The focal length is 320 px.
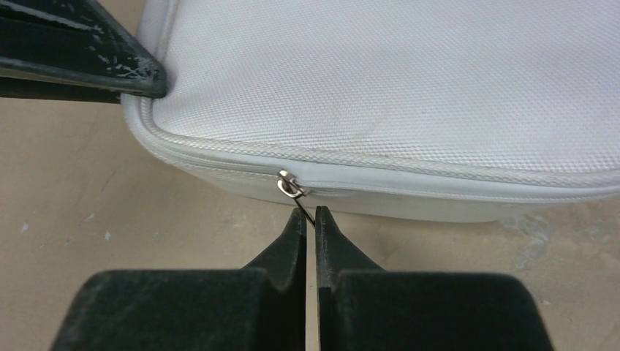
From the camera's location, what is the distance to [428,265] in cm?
19.3

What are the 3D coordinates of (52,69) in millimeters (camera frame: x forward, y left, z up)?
(124, 104, 44)

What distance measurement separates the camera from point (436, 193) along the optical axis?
0.388ft

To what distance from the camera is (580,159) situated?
108 mm

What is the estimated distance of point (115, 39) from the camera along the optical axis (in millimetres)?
138

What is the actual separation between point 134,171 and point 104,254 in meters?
0.06

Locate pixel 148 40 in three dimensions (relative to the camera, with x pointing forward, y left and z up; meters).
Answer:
(0.157, 0.084, 0.070)

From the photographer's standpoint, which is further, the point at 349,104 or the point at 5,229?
the point at 5,229

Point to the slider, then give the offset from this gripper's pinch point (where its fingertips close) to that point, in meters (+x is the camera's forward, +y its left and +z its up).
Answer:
(289, 185), offset (-0.024, 0.009, 0.013)

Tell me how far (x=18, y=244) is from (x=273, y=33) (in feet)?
0.82

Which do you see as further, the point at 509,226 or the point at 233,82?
the point at 509,226

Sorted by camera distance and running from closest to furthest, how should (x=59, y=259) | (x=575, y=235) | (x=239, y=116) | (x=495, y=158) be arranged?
(x=495, y=158)
(x=239, y=116)
(x=575, y=235)
(x=59, y=259)

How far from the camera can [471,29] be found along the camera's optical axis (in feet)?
0.43

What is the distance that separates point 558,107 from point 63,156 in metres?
0.32

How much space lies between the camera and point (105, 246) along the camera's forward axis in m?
0.23

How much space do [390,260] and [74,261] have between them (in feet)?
0.73

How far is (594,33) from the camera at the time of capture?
0.12 m

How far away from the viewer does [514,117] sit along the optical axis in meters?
0.12
